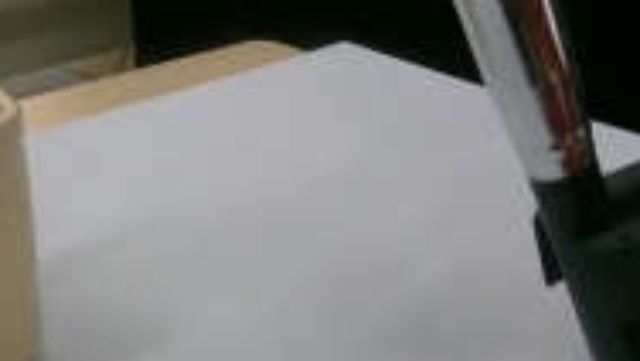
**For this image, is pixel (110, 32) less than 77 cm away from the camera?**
no

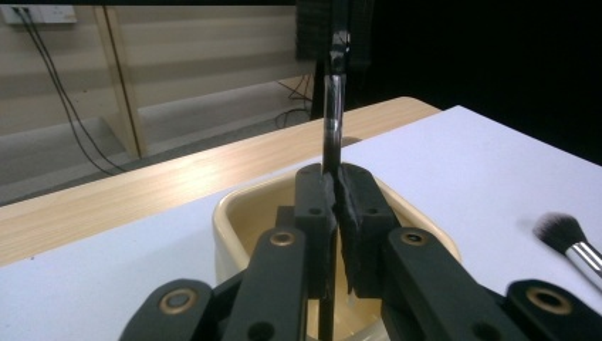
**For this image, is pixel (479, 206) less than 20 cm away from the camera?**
no

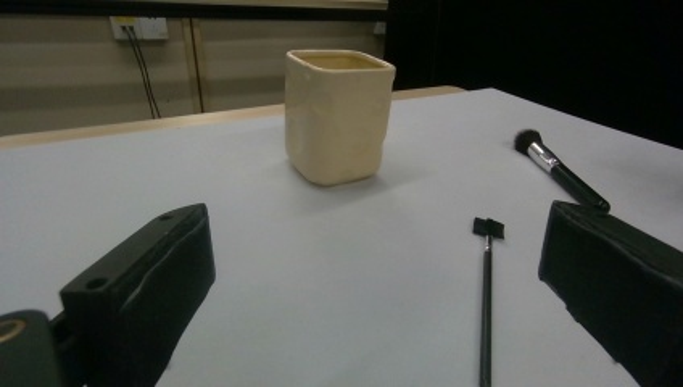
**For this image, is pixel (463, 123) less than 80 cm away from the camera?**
yes

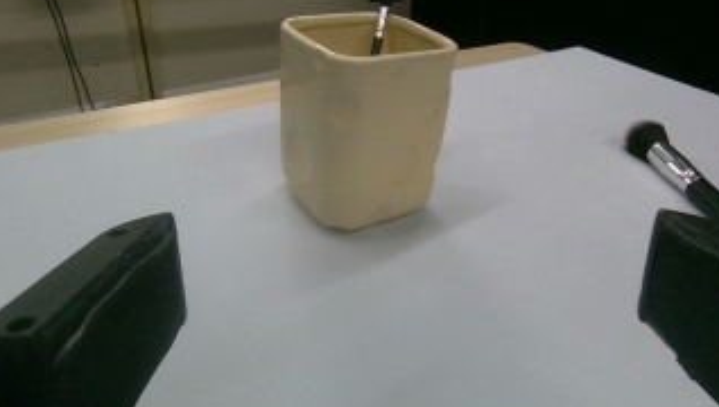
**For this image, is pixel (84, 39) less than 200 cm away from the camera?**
yes

